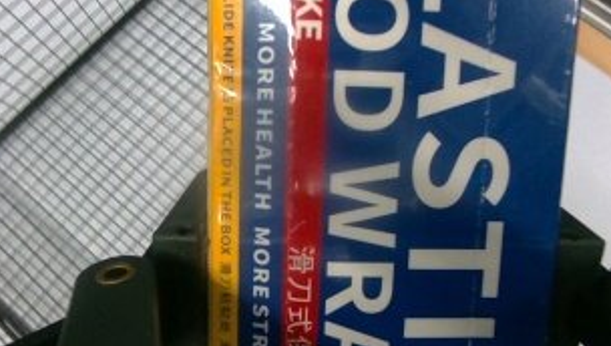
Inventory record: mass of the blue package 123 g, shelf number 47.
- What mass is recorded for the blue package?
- 123 g
- Work out how far the spot at pixel (310, 232) is from the camera's viewpoint. I need it in cm. Answer in JSON.
- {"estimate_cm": 6.3}
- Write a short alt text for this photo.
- Close-up of a package with large printed lettering
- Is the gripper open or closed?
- The dark jaws are spread apart, with the package between them.
- Please determine whether the spot at pixel (27, 47) is closer to the camera than the spot at pixel (374, 85). Answer in JSON.
- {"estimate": false}
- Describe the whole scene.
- A blue package with large white letters fills much of the view, with a red stripe and a yellow edge on its left. Dark gripper parts show on both sides of it. Behind it on the left is a pale surface with a dark grid pattern.
- Which object, the spot at pixel (270, 222) or the spot at pixel (189, 63), has more distance to the camera? Answer in JSON.
- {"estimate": "spot at pixel (189, 63)"}
- For this image, determine the depth of the box located at (406, 176). I need it in cm. Answer in JSON.
- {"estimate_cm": 6.2}
